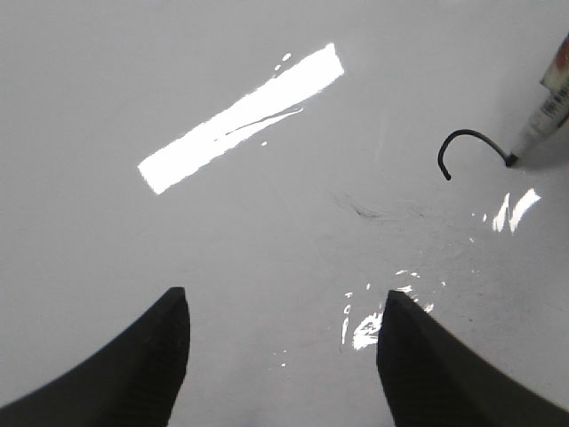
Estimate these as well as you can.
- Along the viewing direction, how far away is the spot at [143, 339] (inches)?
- 3.3 inches
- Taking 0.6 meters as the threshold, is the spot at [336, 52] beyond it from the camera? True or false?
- False
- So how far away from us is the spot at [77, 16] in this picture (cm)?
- 23.8 centimeters
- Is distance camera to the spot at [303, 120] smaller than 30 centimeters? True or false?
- True
